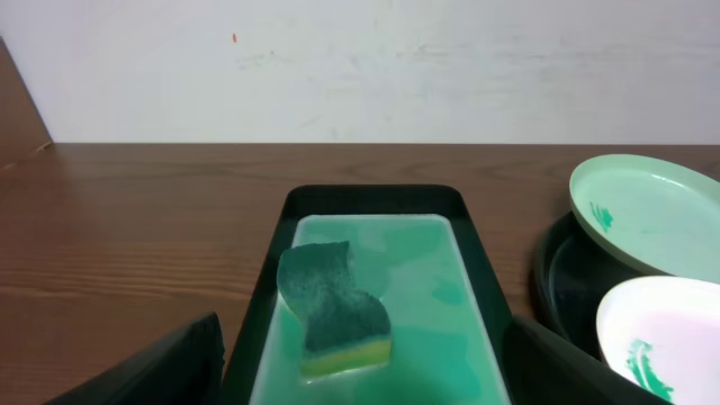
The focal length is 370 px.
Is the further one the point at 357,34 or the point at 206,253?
the point at 357,34

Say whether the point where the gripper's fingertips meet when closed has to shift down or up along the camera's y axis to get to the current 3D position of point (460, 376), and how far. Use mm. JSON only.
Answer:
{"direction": "down", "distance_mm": 88}

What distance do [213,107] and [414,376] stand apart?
1.631 ft

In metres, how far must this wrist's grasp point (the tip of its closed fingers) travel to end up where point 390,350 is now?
0.194

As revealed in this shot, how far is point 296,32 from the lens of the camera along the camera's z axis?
0.508 meters

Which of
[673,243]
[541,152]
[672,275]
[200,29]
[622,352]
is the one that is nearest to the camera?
[622,352]

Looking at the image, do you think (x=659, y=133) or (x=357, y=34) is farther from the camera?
(x=659, y=133)

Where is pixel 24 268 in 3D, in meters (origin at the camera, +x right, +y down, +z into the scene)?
(-0.335, 0.064, 0.357)

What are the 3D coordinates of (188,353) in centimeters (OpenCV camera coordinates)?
(-3.8, 3.3, 7.9)

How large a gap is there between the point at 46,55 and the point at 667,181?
2.791 feet

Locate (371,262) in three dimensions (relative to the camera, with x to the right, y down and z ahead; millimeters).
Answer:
(8, 58, 356)

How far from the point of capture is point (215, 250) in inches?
14.91

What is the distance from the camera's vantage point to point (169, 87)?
1.822 ft

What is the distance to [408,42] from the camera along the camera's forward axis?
51.5 cm

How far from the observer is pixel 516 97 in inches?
22.04

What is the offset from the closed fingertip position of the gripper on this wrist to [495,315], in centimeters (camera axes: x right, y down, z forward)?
(10.9, 5.7, 20.0)

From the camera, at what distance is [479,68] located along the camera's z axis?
53.5 centimetres

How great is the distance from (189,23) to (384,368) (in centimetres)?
51.1

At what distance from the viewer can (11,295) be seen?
1.070 ft

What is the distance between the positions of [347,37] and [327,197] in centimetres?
24.8

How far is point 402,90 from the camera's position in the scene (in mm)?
552

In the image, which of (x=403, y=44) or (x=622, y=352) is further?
(x=403, y=44)

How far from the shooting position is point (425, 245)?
0.377 m

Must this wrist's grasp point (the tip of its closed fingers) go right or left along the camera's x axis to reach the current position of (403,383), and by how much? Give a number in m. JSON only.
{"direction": "right", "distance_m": 0.029}

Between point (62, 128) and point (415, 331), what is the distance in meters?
0.667

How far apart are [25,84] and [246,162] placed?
377mm

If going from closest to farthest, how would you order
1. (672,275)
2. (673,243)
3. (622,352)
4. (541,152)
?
(622,352) < (672,275) < (673,243) < (541,152)
